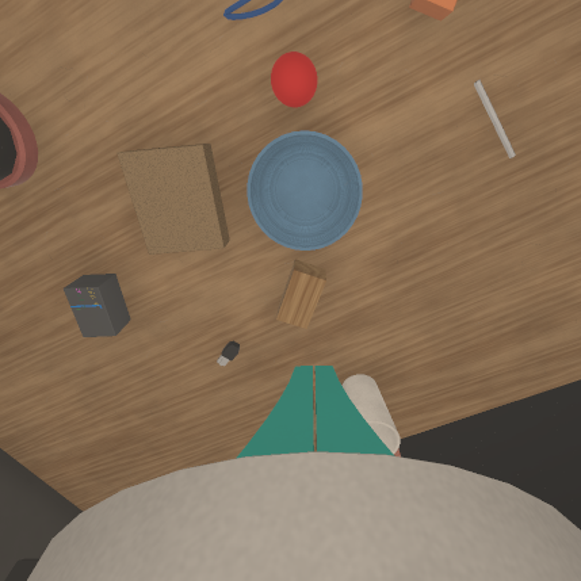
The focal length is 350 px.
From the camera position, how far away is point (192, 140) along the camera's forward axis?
34.8 centimetres

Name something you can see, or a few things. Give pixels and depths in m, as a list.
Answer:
- box (98,305): 0.386 m
- bowl (305,190): 0.357 m
- block (301,294): 0.374 m
- cup (373,408): 0.388 m
- ball (294,79): 0.287 m
- plug (229,352): 0.433 m

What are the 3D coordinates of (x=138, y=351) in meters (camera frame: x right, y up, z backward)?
(-0.193, -0.081, -0.457)

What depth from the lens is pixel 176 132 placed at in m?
0.346

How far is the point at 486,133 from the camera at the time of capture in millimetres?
328

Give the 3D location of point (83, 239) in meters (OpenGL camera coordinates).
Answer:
(-0.223, 0.053, -0.397)

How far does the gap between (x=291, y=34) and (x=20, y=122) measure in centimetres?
25.8

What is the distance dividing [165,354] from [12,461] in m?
0.335

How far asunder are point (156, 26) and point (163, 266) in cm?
21.9

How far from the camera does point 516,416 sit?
1619 mm

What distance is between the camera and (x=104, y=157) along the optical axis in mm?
360

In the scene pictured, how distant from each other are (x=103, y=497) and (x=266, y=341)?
42.6 centimetres

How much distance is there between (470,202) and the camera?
35.5 centimetres

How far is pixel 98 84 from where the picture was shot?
33.4cm

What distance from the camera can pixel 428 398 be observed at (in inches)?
18.42
